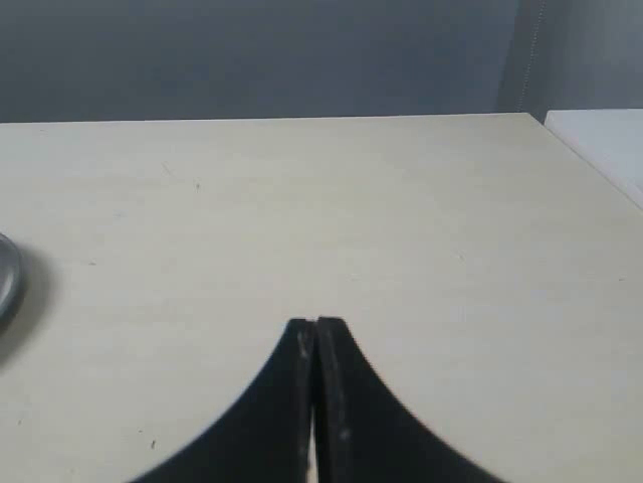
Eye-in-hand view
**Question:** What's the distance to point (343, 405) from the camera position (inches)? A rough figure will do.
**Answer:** Roughly 3 in from the viewpoint.

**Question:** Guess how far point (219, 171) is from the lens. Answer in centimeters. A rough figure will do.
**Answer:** Estimated at 55 cm.

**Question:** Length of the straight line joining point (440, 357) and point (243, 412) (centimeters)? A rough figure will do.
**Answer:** 28 cm

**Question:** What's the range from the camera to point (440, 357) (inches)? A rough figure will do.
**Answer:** Approximately 13 in.

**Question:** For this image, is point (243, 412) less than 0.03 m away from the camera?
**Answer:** No.

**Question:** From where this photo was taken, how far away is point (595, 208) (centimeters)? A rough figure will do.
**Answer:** I'd estimate 49 cm.

